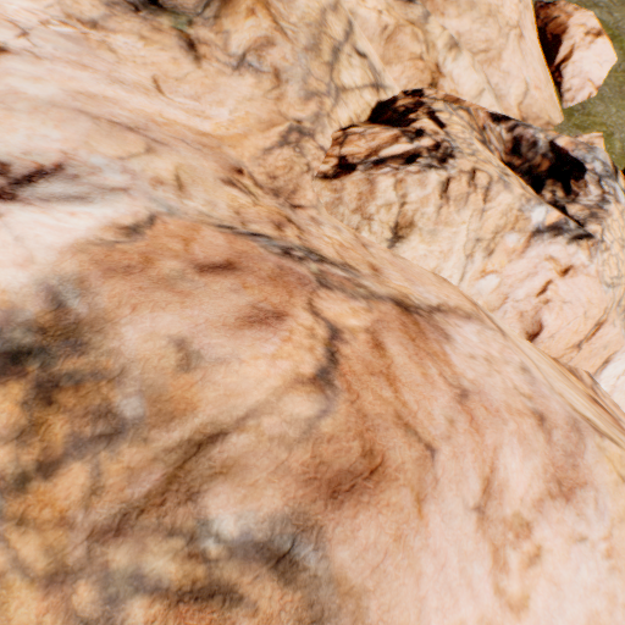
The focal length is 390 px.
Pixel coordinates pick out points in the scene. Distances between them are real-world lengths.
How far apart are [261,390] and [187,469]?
52 centimetres

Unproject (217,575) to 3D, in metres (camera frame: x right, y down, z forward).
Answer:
(-0.41, 1.13, 1.67)

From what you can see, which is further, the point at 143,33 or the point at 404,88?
the point at 404,88

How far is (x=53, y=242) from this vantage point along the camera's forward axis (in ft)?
8.01

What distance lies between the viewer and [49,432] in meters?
1.90

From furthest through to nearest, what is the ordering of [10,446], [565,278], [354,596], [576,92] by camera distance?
1. [576,92]
2. [565,278]
3. [10,446]
4. [354,596]

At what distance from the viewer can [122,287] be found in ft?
7.63

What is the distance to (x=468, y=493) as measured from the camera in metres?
2.22

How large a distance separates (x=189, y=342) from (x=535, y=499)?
2.41m

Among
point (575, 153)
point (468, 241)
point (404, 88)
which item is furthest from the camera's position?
point (404, 88)

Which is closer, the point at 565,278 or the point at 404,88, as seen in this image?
the point at 565,278

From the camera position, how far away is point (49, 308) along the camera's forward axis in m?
2.23

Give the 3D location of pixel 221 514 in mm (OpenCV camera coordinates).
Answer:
(-422, 925, 1778)

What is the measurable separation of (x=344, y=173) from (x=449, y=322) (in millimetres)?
2794

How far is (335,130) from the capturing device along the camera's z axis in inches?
251

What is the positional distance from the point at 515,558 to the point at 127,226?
3411 millimetres

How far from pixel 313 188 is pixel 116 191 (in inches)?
114

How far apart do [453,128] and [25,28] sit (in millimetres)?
6018

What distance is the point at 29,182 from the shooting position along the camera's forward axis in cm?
277

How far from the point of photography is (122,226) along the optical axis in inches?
116

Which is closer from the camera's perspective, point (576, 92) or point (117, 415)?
point (117, 415)

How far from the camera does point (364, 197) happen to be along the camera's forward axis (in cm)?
528

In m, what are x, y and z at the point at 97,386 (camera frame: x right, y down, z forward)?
(-1.16, 0.39, 2.03)
